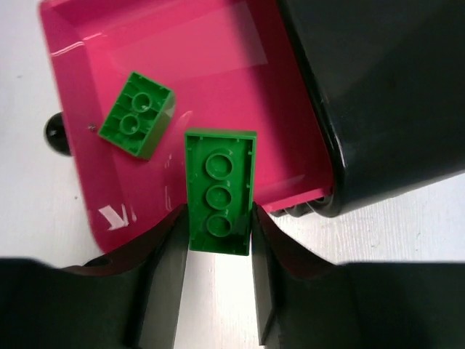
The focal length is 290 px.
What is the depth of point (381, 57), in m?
0.14
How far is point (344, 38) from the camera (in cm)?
14.2
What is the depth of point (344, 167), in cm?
13.6
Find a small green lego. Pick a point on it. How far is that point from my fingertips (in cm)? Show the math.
Where the fingertips would meet: at (220, 210), depth: about 14.9 cm
Small green lego: at (220, 155), depth: about 12.7 cm
Ahead = object depth - fingertip depth = 12.7 - 14.9 = -2.2 cm
Right of the fingertips: about 0.1 cm
Down from the fingertips: about -2.7 cm
Straight-line distance = sqrt(ahead^2 + right^2 + down^2) = sqrt((-2.2)^2 + 0.1^2 + (-2.7)^2) = 3.5 cm
